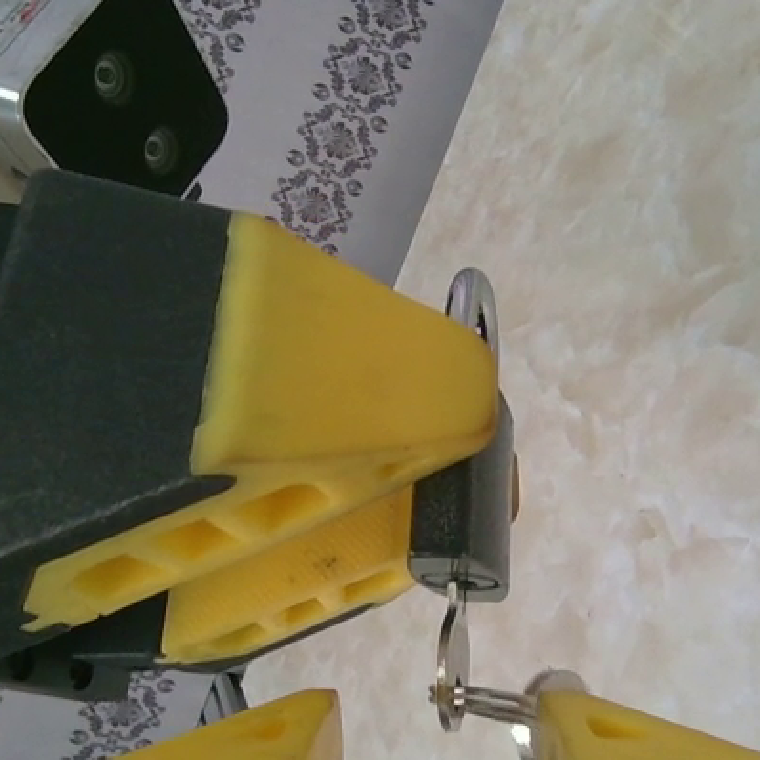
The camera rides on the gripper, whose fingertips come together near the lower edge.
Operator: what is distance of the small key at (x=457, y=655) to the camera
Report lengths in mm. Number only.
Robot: 106
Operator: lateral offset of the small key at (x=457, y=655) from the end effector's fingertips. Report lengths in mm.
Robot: 3 right
